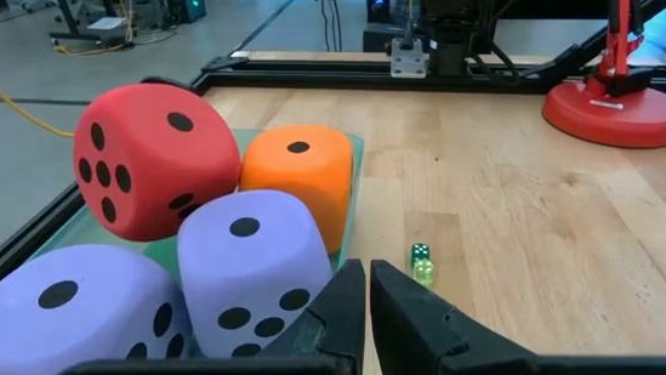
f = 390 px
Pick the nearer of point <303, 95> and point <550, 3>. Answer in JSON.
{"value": "point <303, 95>"}
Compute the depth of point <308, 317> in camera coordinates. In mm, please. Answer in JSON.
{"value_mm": 71}
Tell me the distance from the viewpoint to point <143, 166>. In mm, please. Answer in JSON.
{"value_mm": 225}
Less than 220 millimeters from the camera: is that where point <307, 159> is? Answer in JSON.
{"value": false}
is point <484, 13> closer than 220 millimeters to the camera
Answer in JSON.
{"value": false}
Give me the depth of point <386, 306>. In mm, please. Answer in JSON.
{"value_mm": 85}
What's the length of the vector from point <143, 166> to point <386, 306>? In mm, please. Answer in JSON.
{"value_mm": 188}
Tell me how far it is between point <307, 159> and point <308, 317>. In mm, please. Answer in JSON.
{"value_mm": 212}
